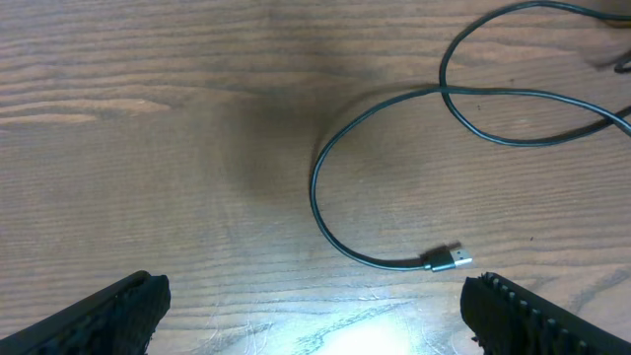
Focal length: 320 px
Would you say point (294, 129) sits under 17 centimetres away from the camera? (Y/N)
N

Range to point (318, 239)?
I'd say 25.4 centimetres.

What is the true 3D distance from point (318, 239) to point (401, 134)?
They're about 10.9 centimetres apart.

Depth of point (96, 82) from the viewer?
26.9 centimetres from the camera.

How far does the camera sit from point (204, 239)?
Roughly 25.4 centimetres.

